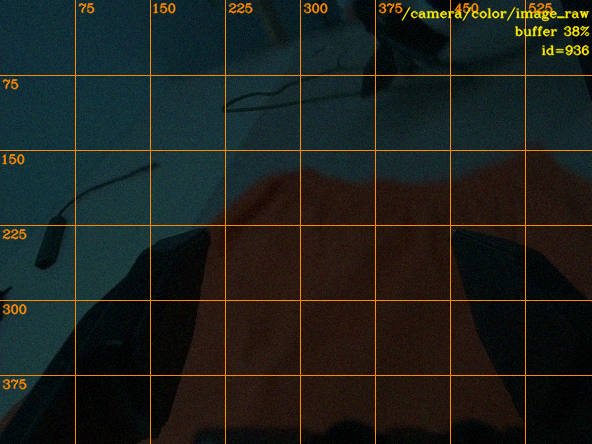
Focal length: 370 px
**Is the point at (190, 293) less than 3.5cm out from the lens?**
No.

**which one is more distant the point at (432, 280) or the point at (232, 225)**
The point at (232, 225).

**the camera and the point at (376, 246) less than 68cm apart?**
Yes.

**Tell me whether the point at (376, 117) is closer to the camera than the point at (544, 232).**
No.

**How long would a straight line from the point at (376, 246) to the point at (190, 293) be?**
21.5cm.

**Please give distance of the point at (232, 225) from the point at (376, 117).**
21.3cm.

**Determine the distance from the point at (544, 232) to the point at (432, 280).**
7.7cm.

